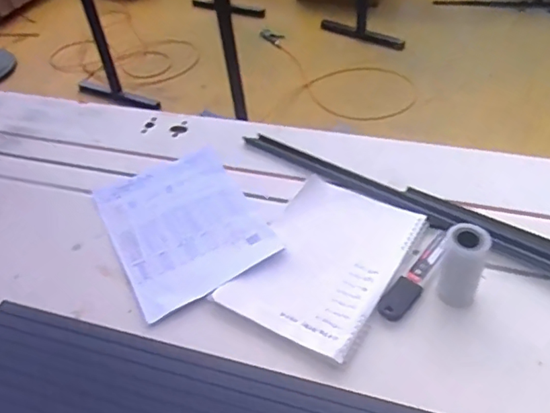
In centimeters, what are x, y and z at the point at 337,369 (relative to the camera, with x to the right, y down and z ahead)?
(7.4, 19.1, 63.5)

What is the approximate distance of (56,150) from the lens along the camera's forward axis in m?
0.945

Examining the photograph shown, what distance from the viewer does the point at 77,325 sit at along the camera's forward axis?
0.685m

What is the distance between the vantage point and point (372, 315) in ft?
2.210

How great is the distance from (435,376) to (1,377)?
1.684ft

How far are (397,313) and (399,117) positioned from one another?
1.897 m

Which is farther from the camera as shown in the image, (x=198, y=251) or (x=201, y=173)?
(x=201, y=173)

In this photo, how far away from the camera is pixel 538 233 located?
30.30 inches

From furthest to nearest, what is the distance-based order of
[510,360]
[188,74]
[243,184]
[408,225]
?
[188,74] > [243,184] > [408,225] > [510,360]

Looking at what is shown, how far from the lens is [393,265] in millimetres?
716

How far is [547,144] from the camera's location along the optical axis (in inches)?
88.81

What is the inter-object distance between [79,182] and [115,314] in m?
0.288

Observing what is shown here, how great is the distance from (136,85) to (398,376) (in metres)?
2.482

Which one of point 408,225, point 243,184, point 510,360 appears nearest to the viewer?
point 510,360

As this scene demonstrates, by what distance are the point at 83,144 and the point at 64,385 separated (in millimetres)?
475

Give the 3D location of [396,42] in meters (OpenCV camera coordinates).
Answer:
(0.627, -0.845, 2.796)

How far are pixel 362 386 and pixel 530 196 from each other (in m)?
0.398

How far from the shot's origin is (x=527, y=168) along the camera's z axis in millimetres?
809

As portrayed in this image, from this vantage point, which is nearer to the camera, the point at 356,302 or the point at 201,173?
the point at 356,302

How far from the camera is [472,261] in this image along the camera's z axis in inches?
24.76

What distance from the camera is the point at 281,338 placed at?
0.666 meters

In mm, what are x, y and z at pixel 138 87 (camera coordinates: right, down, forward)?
(-704, -611, 2786)
